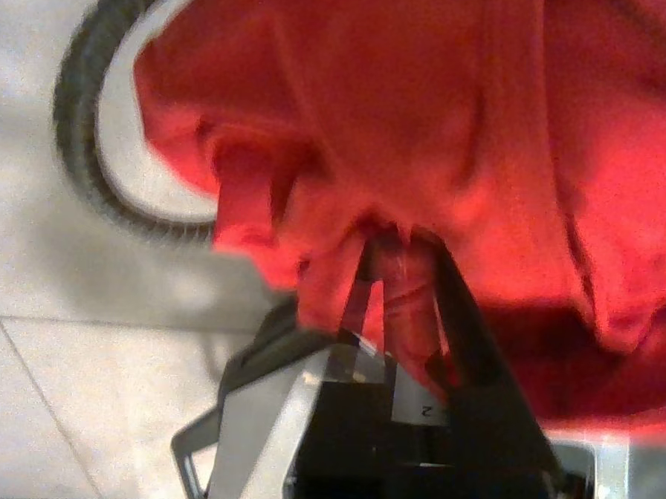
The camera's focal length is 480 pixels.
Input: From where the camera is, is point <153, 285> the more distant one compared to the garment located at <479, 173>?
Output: Yep
